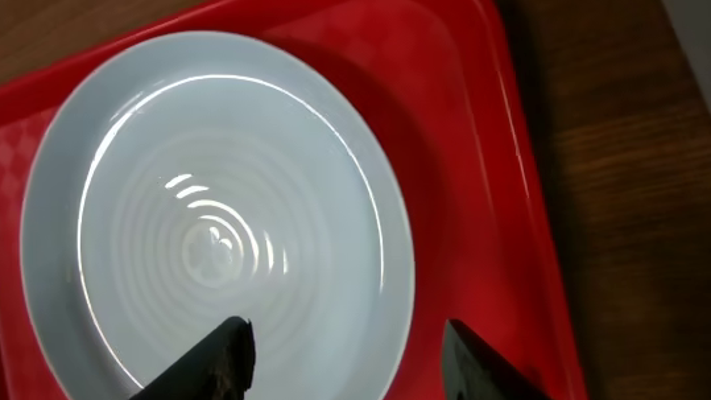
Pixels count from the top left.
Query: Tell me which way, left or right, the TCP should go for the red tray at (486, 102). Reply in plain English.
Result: Relative to my fingers, the red tray at (486, 102) is on my right.
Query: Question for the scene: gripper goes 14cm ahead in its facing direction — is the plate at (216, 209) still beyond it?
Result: no
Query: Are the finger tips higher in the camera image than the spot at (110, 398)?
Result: Yes.
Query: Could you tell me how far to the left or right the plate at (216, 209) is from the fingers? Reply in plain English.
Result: Centering the tool tip on the plate at (216, 209) calls for a sideways translation of 5.6cm left.
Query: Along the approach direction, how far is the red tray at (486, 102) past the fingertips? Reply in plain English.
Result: In the gripper's forward direction, the gap from the tips to the red tray at (486, 102) measures 8.1cm.
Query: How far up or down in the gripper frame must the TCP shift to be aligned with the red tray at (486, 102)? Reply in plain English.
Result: In the end effector frame, the vertical misalignment between the approach axis and the red tray at (486, 102) is 3.3cm up.
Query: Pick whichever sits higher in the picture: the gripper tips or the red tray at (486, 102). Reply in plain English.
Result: The red tray at (486, 102) is higher in the picture.
